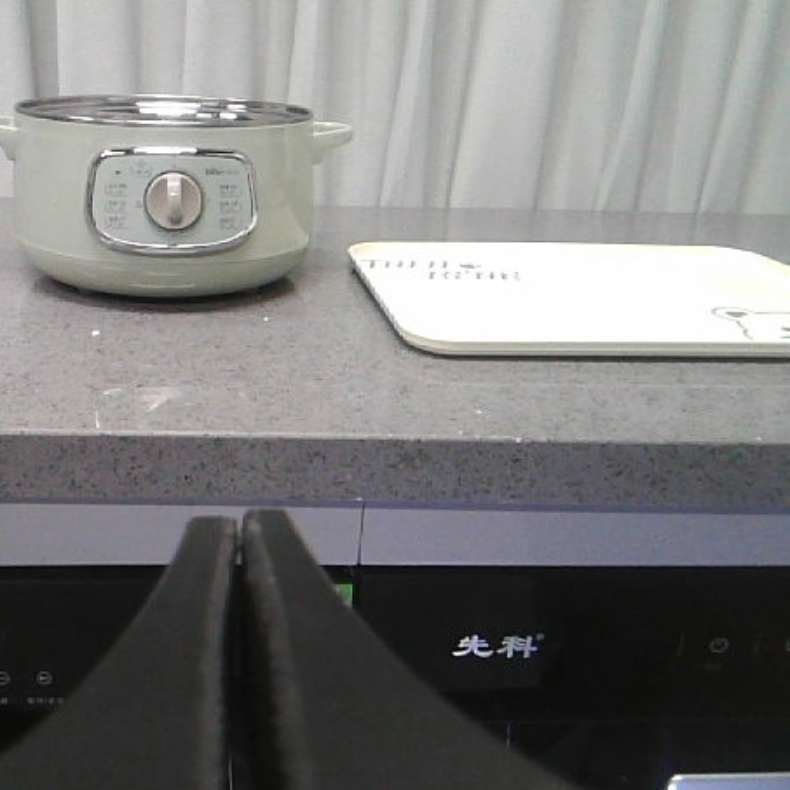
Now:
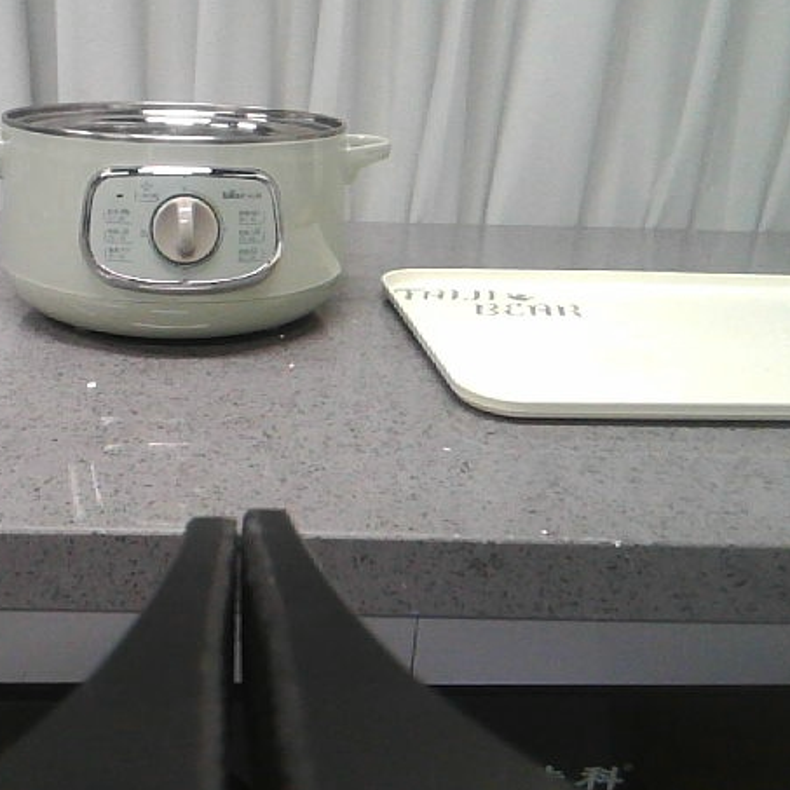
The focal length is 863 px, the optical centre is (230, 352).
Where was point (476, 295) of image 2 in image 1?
[431, 264]
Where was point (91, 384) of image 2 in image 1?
[95, 332]
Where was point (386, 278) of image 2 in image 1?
[352, 250]
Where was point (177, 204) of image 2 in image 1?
[166, 179]
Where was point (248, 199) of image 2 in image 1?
[227, 175]
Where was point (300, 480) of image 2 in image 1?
[268, 399]
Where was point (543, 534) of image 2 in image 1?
[459, 434]
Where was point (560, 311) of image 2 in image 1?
[502, 276]
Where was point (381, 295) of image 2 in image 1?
[347, 265]
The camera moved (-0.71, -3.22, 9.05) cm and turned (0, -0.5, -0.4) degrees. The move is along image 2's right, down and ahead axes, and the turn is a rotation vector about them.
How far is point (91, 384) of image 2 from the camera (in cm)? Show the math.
In image 1: (95, 332)
Lens distortion: small
Corrected for the turn = (95, 332) rotated by (0, 0.5, 0.4) degrees = (103, 331)
Disparity in y = 331 − 384 = -53 px
Pixels from centre = 331 − 352 = -21 px
Depth = (focal length × move down − pixels from centre × move ahead) / disparity = (863 × (-3.22) − (-21) × 9.05) / (-53) = (-2778.86 − (-190.05)) / (-53) = -2588.81 / (-53) = 48.8 cm
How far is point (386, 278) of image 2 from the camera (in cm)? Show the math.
In image 1: (352, 250)
Lens distortion: small
Corrected for the turn = (352, 250) rotated by (0, 0.5, 0.4) degrees = (360, 251)
Disparity in y = 251 − 278 = -27 px
Pixels from centre = 251 − 352 = -101 px
Depth = (focal length × move down − pixels from centre × move ahead) / disparity = (863 × (-3.22) − (-101) × 9.05) / (-27) = (-2778.86 − (-914.05)) / (-27) = -1864.81 / (-27) = 69.1 cm
